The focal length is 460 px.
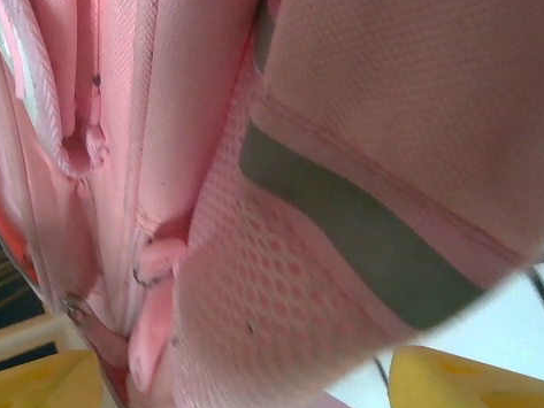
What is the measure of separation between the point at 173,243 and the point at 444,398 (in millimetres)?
81

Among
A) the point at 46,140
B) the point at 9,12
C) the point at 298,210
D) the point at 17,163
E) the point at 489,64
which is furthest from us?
the point at 17,163

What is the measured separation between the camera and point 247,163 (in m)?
0.07

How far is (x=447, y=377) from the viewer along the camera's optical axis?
0.08 meters

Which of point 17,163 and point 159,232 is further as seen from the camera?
point 17,163

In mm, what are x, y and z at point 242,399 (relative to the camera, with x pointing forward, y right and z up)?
(89, -6, -39)

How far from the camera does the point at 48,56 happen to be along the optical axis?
0.11 meters

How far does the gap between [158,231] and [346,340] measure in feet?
0.24

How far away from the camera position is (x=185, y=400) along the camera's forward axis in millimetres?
106

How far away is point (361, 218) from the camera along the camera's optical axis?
0.06 metres

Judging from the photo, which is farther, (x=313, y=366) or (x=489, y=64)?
(x=313, y=366)

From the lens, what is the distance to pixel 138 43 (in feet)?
0.31

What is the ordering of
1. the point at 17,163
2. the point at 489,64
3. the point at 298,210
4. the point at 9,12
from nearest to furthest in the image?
the point at 489,64 < the point at 298,210 < the point at 9,12 < the point at 17,163

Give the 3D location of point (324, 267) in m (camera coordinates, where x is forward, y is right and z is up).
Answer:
(0.068, 0.008, -0.009)

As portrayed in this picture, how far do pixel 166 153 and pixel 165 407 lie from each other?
85 mm

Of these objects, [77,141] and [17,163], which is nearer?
[77,141]

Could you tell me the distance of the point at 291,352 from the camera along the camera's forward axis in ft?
0.25

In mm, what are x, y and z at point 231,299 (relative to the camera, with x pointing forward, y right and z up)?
(84, -8, -18)

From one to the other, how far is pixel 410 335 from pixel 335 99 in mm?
33

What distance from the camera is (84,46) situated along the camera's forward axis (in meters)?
0.11

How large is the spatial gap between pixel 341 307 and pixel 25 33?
3.84 inches

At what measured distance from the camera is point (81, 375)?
0.08 m

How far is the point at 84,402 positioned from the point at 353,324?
0.171 feet
